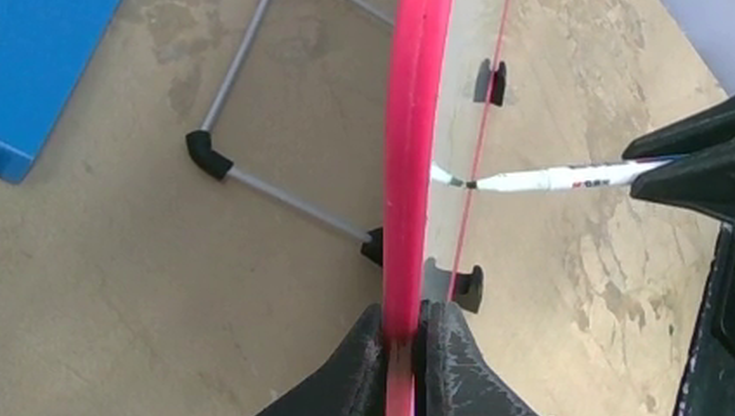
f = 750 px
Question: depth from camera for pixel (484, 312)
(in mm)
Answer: That's 434mm.

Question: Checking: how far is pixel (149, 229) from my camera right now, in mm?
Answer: Looks like 330mm.

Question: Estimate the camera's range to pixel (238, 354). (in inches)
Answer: Roughly 13.1in from the viewpoint.

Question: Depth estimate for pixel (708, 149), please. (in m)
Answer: Maybe 0.277m.

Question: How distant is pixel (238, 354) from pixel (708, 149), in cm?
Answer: About 21.4cm.

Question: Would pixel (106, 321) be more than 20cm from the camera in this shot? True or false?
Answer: True.

